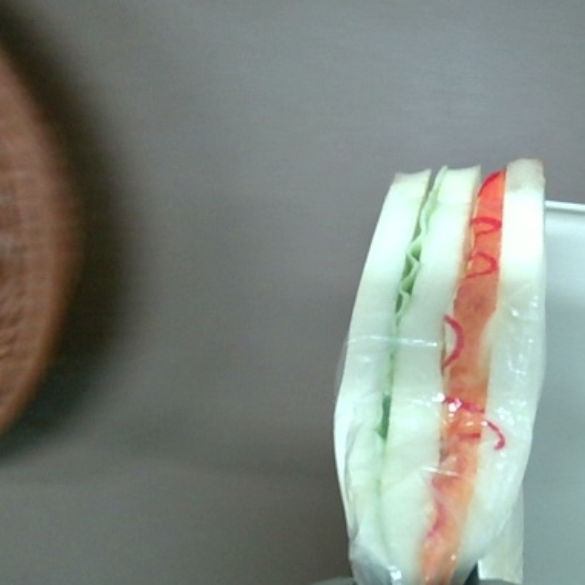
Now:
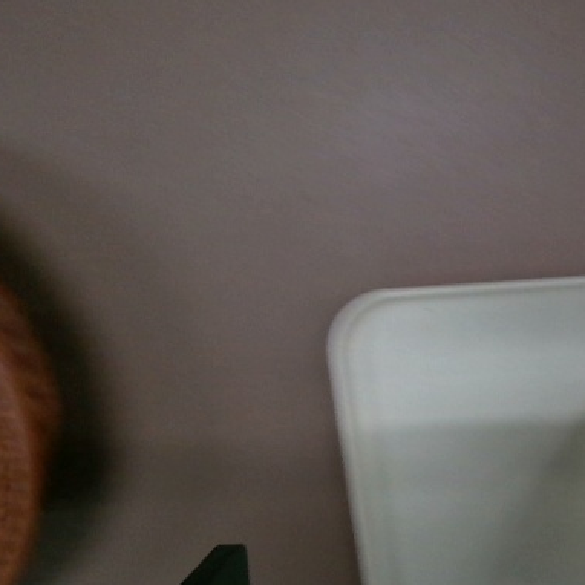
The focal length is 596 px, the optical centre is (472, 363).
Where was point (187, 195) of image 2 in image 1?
[256, 52]
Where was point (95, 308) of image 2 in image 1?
[132, 157]
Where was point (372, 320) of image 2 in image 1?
hidden
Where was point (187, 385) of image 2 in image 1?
[216, 257]
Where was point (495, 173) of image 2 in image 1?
[582, 90]
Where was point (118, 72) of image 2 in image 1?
out of view
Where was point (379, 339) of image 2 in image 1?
hidden
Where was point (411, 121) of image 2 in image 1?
[507, 19]
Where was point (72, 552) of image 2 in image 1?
[57, 417]
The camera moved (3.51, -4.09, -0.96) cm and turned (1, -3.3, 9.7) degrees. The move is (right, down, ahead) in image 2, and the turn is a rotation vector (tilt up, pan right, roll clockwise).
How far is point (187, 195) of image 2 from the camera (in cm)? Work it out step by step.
Match in image 1: (256, 52)
Lens distortion: small
Corrected for the turn = (256, 52) rotated by (-1, 3.3, -9.7) degrees = (249, 108)
Disparity in y = 108 - 195 = -87 px
Pixels from centre = 108 - 363 = -255 px
Depth = (focal length * move down - pixels from centre * move ahead) / disparity = (596 * (-4.09) - (-255) * (-0.96)) / (-87) = (-2437.64 - 244.8) / (-87) = -2682.44 / (-87) = 30.8 cm
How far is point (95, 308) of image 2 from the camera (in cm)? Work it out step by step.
Match in image 1: (132, 157)
Lens distortion: small
Corrected for the turn = (132, 157) rotated by (-1, 3.3, -9.7) degrees = (150, 230)
Disparity in y = 230 - 308 = -78 px
Pixels from centre = 230 - 363 = -133 px
Depth = (focal length * move down - pixels from centre * move ahead) / disparity = (596 * (-4.09) - (-133) * (-0.96)) / (-78) = (-2437.64 - 127.68) / (-78) = -2565.32 / (-78) = 32.9 cm
